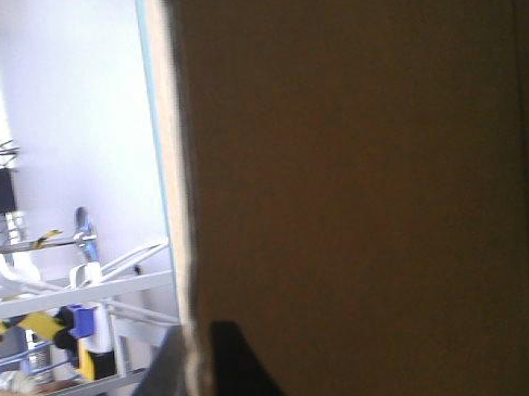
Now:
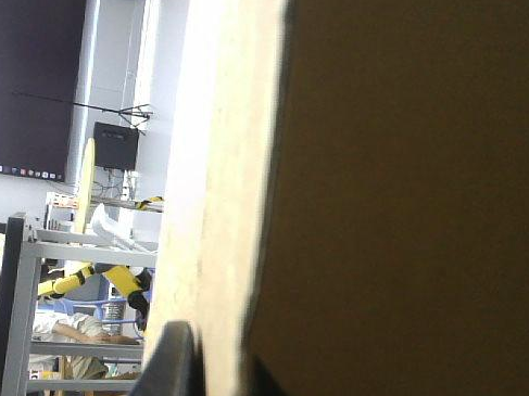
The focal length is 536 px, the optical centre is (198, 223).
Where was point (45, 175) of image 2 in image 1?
out of view
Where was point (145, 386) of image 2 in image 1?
on the gripper
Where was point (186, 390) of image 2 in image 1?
on the gripper
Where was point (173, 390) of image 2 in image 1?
on the gripper
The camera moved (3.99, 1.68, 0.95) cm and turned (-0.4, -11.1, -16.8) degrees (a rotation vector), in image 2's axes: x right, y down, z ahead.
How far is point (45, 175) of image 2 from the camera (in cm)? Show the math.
Match in image 1: out of view, so can't triangulate
Estimated depth ≈ 518.1 cm
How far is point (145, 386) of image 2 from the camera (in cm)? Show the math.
Match in image 1: it moves with the camera, so can't triangulate
Estimated depth ≈ 9.0 cm
